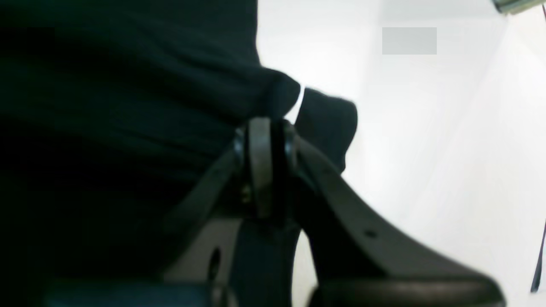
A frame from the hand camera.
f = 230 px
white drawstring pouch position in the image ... No white drawstring pouch in view
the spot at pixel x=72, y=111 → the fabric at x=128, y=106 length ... 1.1 inches
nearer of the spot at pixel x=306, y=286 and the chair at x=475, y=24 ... Not in frame
